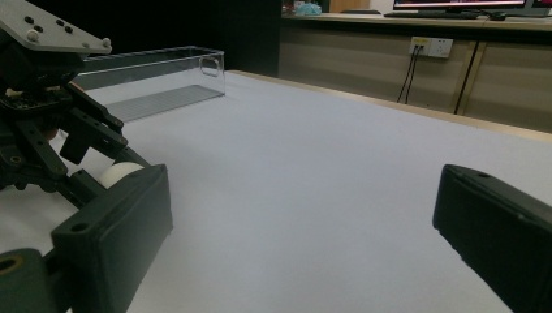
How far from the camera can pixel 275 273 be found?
0.17m

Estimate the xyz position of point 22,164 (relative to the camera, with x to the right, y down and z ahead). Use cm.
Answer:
(-15.6, 0.5, 17.3)

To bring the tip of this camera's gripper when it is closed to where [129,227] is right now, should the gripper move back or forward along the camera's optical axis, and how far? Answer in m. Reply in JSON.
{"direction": "back", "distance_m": 0.044}

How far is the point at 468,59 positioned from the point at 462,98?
0.576 ft

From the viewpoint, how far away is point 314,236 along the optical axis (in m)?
0.20

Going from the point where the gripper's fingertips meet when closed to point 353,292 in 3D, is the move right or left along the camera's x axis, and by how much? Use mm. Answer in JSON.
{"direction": "right", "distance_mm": 36}

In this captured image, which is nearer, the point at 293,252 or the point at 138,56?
the point at 293,252

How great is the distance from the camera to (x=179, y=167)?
0.29m

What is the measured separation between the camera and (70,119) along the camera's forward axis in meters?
0.23

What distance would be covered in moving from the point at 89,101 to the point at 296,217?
0.20 m

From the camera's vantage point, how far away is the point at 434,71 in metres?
1.36

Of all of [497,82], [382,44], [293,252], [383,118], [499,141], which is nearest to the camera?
[293,252]

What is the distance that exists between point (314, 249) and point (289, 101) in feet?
1.04

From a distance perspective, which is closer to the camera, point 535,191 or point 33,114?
point 33,114

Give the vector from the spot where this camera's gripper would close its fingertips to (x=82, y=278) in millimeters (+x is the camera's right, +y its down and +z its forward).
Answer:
(-49, 19, -55)

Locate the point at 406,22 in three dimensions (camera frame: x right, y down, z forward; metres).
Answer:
(0.621, -0.631, 1.330)

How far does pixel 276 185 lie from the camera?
0.26 m

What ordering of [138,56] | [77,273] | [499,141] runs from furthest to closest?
1. [138,56]
2. [499,141]
3. [77,273]

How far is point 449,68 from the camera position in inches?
51.82

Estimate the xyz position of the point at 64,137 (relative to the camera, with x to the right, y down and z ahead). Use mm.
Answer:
(-257, -23, 342)

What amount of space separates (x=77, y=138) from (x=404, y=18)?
1.52 m

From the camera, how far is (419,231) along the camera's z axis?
205mm

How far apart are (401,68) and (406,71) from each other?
0.099 ft

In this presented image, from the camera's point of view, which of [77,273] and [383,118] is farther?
[383,118]

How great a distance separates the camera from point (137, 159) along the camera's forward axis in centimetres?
23.4

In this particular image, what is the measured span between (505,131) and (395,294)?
1.231 feet

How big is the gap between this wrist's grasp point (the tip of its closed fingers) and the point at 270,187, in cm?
14.5
